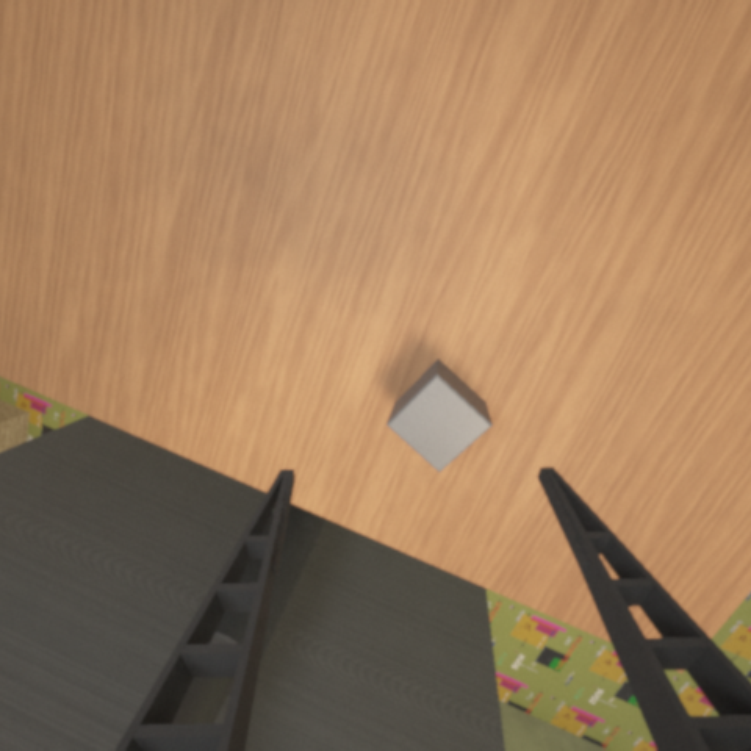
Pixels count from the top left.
Query: from the fingertips, is the block under 300mm away
Result: Yes
Query: Closer to the jaws, the point at <477, 565> or is it the point at <111, 388>? Tell me briefly.
Result: I'd say the point at <477, 565>.
Query: How much left-right adjustment before the fingers are lined up with the point at <104, 244>? Roughly is fine. Tell me briefly.
Result: It's 254mm left.
Query: Estimate how far from the lens the point at <104, 244> is. Roughly is fine. Tell me briefly.
Result: About 372mm from the camera.
